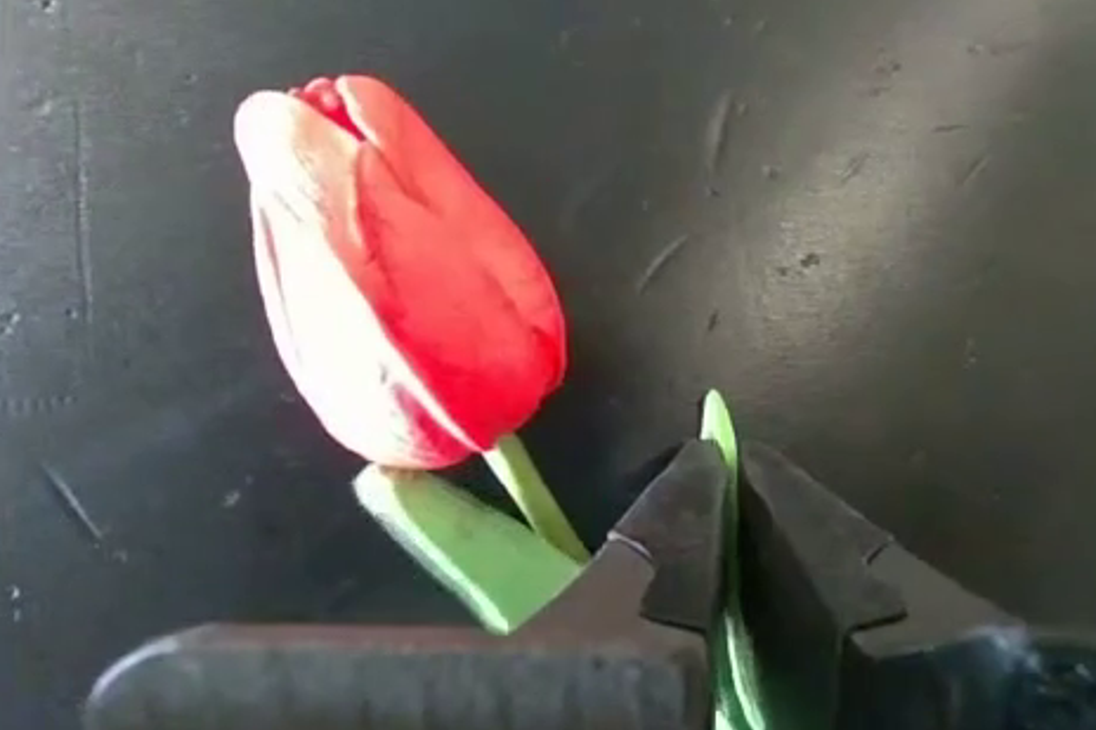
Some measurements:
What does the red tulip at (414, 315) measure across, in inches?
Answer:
1.2 inches or so.
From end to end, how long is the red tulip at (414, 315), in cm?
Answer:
Maybe 4.7 centimetres.
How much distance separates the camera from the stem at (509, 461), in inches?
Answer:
3.9 inches or so.
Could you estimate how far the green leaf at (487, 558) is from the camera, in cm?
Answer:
Estimated at 9.6 centimetres.
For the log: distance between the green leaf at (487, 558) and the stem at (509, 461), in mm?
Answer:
Estimated: 12 millimetres.
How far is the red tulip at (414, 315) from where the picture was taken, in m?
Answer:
About 0.085 metres from the camera.
